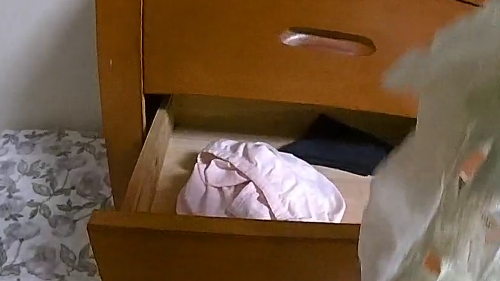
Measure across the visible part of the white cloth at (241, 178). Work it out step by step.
Actual size: about 15.7 cm
Opposite edges: (190, 176), (333, 184)
Apparent size = sqrt((333 - 190)^2 + (184 - 176)^2) = 143 px
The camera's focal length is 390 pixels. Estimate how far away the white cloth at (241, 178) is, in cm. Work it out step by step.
Distance from the camera = focal length * actual size / apparent size = 390 * 15.7 / 143 = 42.8 cm
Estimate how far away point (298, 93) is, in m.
0.403
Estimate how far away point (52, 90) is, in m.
0.772
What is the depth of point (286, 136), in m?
0.548
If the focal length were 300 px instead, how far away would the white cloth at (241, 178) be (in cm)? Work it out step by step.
Distance from the camera = focal length * actual size / apparent size = 300 * 15.7 / 143 = 32.9 cm
